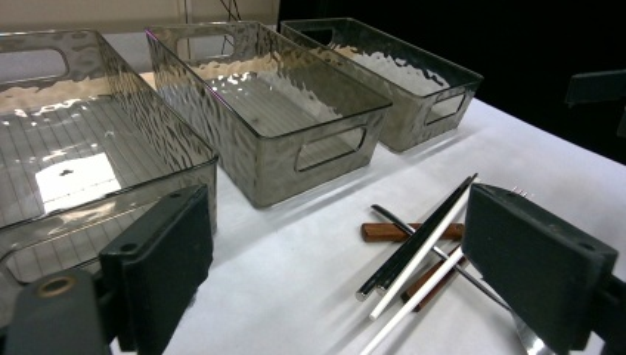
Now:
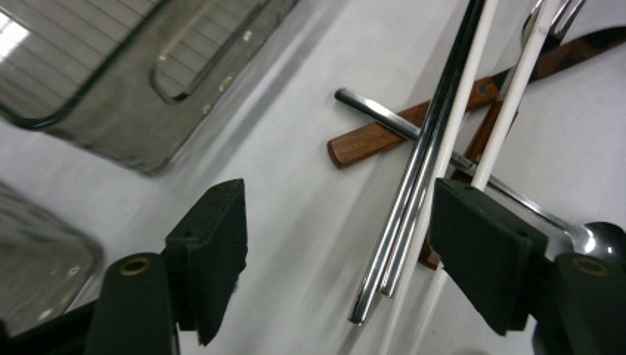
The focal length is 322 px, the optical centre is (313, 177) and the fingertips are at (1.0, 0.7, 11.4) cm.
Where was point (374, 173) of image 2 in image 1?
[386, 250]
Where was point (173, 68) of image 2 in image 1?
[307, 154]
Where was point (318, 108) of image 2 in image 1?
[359, 211]
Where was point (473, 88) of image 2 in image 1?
[451, 225]
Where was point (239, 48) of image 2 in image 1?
[334, 164]
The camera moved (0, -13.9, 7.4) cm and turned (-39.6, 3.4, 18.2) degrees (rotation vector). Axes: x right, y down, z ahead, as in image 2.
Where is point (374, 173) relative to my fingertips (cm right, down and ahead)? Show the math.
In image 1: (386, 250)
Lens distortion: small
Corrected for the turn = (386, 250) rotated by (39.6, -3.4, -18.2) degrees = (355, -9)
Parallax in y = -9 - 173 = -182 px
Pixels from centre = -9 - 177 = -186 px
Depth = (focal length · move down - pixels from centre · move ahead) / parallax = (322 · (-13.9) - (-186) · 7.4) / (-182) = (-4475.8 - (-1376.4)) / (-182) = -3099.4 / (-182) = 17.0 cm
Right of the camera = (x - centre x) · depth / focal length = (374 - 313) · 17.0 / 322 = 3.2 cm
Down from the camera = (y - centre y) · depth / focal length = (173 - 177) · 17.0 / 322 = -0.2 cm
From the fingertips = (right, down, depth) - fingertips = (3.2, -0.2, 17.0) - (1.0, 0.7, 11.4) = (2.2, -0.9, 5.6) cm
If I closed now, would that point be between the fingertips? no
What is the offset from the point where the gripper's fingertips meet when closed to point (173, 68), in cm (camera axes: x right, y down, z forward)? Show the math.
In image 1: (307, 154)
Lens distortion: small
Corrected for the turn = (307, 154) rotated by (39.6, -3.4, -18.2) degrees = (226, -117)
Parallax in y = -117 - 68 = -185 px
Pixels from centre = -117 - 177 = -294 px
Depth = (focal length · move down - pixels from centre · move ahead) / parallax = (322 · (-13.9) - (-294) · 7.4) / (-185) = (-4475.8 - (-2175.6)) / (-185) = -2300.2 / (-185) = 12.4 cm
Right of the camera = (x - centre x) · depth / focal length = (173 - 313) · 12.4 / 322 = -5.4 cm
Down from the camera = (y - centre y) · depth / focal length = (68 - 177) · 12.4 / 322 = -4.2 cm
From the fingertips = (right, down, depth) - fingertips = (-5.4, -4.2, 12.4) - (1.0, 0.7, 11.4) = (-6.4, -4.9, 1.0) cm
If I closed now, would that point be between the fingertips? no
